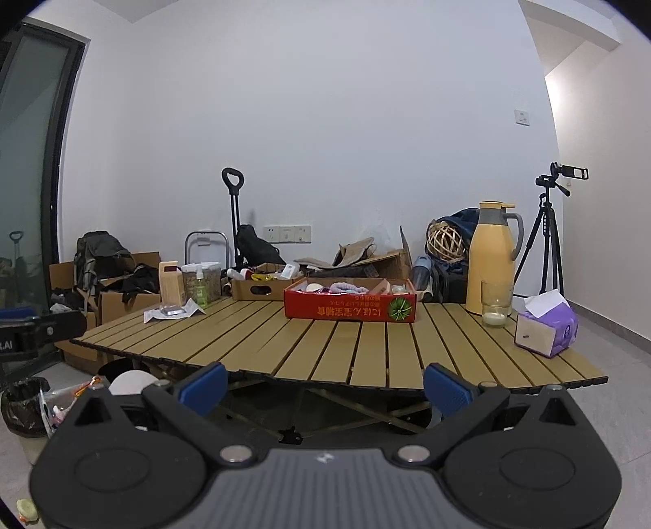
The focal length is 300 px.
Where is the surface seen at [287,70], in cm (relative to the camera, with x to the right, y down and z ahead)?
(-22.3, -124.8, 133.9)

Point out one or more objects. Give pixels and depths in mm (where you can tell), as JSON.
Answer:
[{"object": "purple tissue box", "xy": [545, 328], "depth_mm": 455}, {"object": "red cardboard box", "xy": [350, 311], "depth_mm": 732}, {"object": "yellow jug", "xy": [490, 256], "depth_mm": 703}, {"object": "glass", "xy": [495, 308]}]

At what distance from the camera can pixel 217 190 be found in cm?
154.6

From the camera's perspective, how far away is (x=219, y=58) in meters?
1.366

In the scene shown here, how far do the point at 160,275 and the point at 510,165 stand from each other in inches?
64.66

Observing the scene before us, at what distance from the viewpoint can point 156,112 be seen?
1.497 metres

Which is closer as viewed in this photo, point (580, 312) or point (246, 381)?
point (246, 381)

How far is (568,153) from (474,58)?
1010 mm

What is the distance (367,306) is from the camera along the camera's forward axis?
2.364 ft

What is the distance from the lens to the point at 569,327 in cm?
46.2

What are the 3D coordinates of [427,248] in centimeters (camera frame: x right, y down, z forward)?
(45.6, -21.1, 132.2)

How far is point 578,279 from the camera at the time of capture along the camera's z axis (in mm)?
2006

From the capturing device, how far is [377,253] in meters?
1.391

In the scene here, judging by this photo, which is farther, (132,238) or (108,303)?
(132,238)

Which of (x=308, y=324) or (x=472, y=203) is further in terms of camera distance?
(x=472, y=203)

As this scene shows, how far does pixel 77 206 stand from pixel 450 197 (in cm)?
228.8

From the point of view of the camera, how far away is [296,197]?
1.488 metres

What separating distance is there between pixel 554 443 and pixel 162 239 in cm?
196.8
